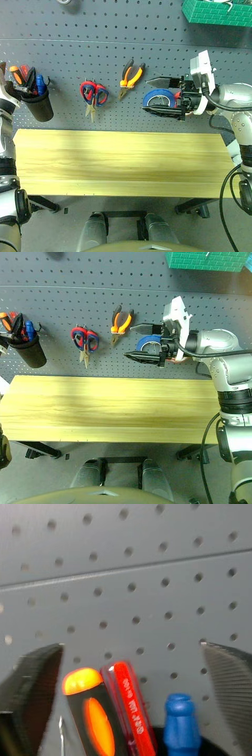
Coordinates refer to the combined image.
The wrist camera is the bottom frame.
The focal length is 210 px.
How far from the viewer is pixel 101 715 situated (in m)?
0.130

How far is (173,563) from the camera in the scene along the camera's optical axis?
15.7 centimetres

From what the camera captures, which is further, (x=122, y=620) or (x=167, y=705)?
(x=122, y=620)

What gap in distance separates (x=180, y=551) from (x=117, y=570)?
49 mm

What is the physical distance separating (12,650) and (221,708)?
152 mm

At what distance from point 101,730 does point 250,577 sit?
0.157 meters

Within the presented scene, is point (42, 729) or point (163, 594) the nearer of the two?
point (42, 729)

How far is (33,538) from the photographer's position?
0.145m

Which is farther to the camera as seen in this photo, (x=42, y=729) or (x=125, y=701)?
(x=125, y=701)

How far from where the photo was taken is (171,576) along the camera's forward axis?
158 mm

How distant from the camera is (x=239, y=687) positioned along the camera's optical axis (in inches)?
3.01

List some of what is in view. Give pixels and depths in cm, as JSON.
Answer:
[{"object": "blue screwdriver", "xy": [179, 722], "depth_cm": 11.9}, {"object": "red screwdriver", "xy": [129, 705], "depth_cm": 13.2}]

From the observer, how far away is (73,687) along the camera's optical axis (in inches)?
5.24

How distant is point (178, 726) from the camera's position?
0.119 meters

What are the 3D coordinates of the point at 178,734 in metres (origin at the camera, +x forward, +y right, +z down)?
(0.118, 0.030, 0.060)

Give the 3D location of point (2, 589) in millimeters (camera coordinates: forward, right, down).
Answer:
(151, -94, -31)

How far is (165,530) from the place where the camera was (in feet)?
0.497
